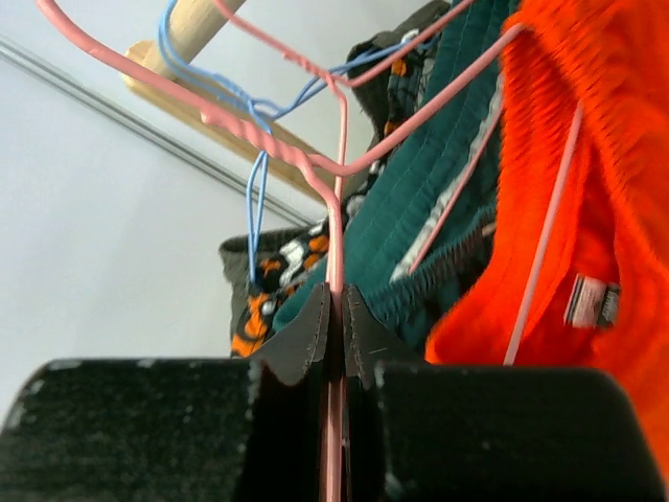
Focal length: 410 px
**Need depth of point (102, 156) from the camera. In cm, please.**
88.0

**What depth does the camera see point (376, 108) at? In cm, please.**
34.5

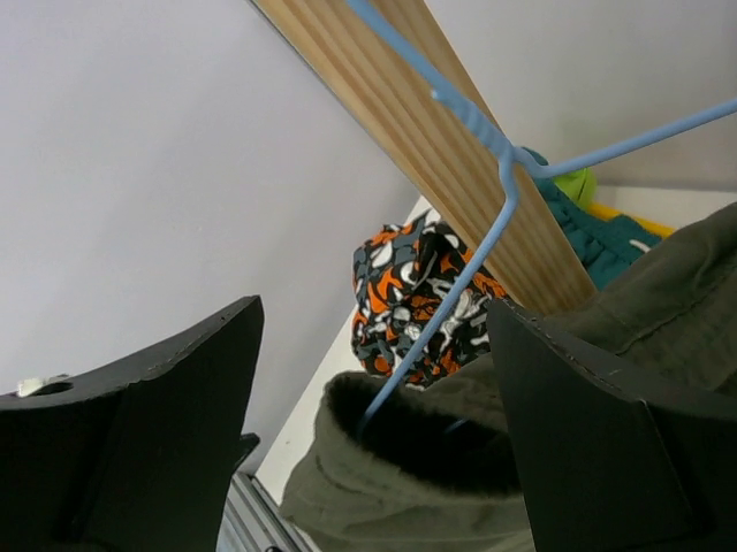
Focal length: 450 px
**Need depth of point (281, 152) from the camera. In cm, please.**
82.1

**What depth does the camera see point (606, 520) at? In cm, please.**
7.7

